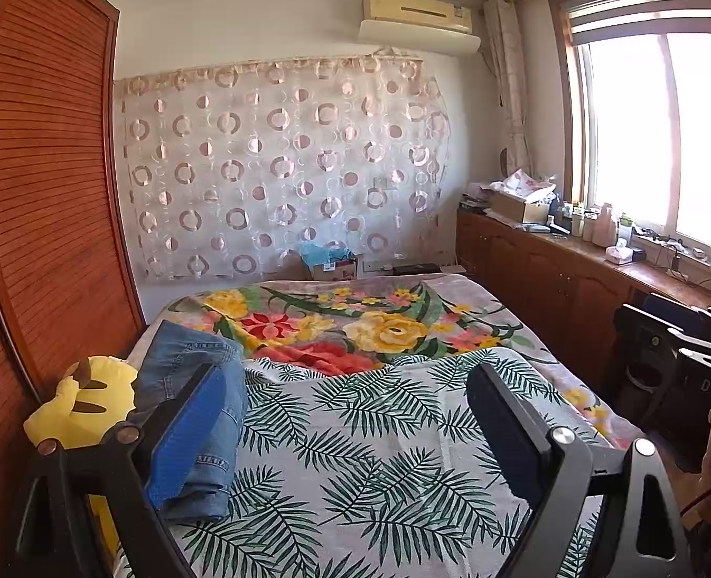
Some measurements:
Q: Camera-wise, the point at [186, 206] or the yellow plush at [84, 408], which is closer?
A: Pretty sure it's the yellow plush at [84, 408].
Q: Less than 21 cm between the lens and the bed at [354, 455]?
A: no
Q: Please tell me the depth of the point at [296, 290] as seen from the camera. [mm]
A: 1501 mm from the camera.
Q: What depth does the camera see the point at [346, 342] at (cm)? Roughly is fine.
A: 115 cm from the camera.
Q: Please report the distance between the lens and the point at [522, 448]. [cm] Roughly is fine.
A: About 7 cm from the camera.
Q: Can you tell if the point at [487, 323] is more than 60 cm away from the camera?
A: yes
